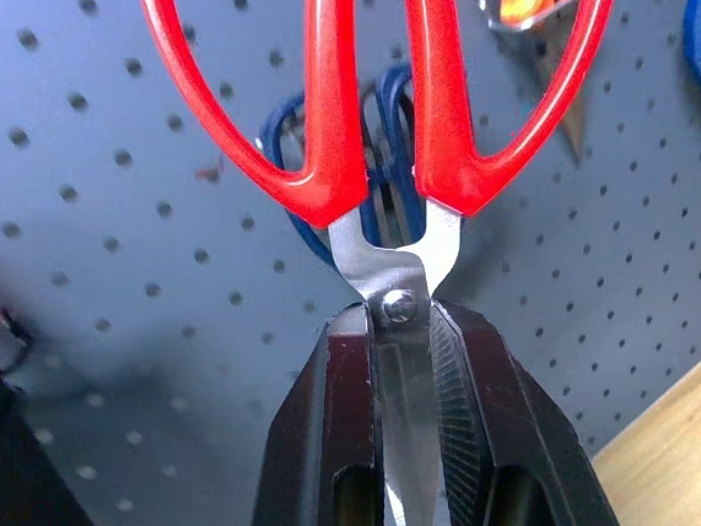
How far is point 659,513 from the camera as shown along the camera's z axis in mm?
265

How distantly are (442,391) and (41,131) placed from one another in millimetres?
171

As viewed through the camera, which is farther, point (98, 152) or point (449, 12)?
point (98, 152)

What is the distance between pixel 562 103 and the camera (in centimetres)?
9.6

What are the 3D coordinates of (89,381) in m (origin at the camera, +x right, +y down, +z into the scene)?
(-0.111, 0.051, 0.202)

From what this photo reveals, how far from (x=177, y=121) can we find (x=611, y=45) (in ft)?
0.679

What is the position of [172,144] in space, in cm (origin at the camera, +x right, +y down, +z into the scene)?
(-6.9, -4.6, 18.9)

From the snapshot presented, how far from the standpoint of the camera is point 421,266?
0.099m

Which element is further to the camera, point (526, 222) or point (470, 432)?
point (526, 222)

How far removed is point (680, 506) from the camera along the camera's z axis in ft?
0.859

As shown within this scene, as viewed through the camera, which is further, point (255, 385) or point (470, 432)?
point (255, 385)

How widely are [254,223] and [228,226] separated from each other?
0.035 ft

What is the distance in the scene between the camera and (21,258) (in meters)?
0.183

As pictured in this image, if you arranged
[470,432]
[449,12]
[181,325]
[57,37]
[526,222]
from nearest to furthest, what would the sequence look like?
[470,432] < [449,12] < [57,37] < [181,325] < [526,222]

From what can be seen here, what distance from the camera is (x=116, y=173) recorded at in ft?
0.608

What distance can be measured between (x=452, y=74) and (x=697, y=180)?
10.38 inches

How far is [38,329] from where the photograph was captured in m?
0.191

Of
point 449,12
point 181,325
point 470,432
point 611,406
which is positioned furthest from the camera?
point 611,406

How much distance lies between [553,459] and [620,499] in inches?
11.16

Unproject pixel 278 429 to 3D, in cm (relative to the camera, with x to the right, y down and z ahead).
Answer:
(-1.0, 2.3, 6.7)

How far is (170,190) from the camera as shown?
19.2cm

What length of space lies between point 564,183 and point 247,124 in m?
0.161

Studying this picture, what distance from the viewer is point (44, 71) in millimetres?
170
